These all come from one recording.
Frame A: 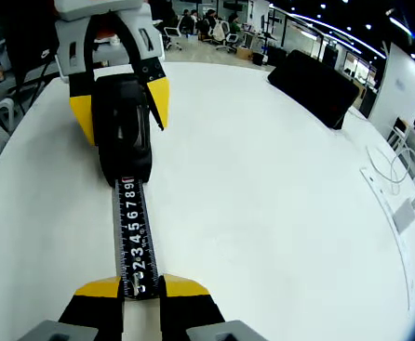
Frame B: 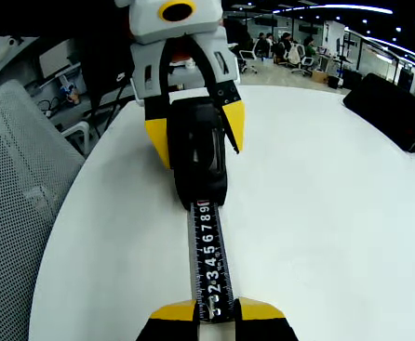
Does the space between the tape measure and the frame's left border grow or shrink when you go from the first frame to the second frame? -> Grow.
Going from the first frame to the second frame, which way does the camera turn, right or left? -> Left.
